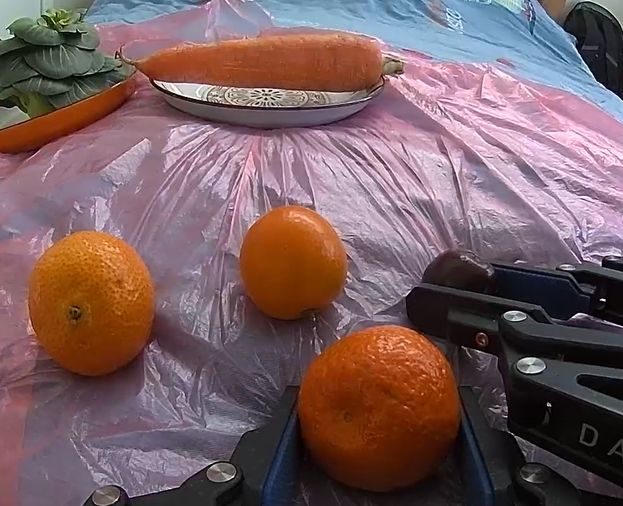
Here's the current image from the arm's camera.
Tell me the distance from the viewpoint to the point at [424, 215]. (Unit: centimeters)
17.4 centimeters
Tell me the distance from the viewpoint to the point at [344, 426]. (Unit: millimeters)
88 millimeters
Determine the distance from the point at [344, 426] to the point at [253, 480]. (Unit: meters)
0.026 meters
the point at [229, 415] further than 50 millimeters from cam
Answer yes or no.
Yes
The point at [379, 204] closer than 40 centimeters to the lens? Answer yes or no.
Yes
